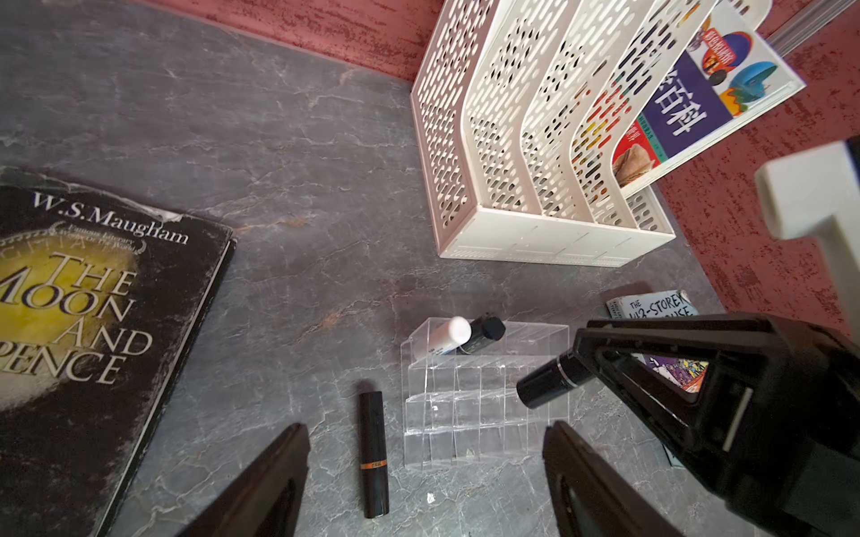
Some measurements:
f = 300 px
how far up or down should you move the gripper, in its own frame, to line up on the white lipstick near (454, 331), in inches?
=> Down by 1.7 inches.
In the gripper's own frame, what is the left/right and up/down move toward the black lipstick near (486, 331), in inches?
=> Right by 1.6 inches and down by 1.8 inches.
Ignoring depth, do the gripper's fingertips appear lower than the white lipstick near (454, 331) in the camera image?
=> Yes.
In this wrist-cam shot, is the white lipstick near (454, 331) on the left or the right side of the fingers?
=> Right.
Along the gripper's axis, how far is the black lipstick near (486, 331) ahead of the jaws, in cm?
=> 10.7 centimetres.
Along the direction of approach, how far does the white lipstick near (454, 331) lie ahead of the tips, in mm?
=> 104 millimetres.
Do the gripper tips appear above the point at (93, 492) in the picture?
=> Yes.
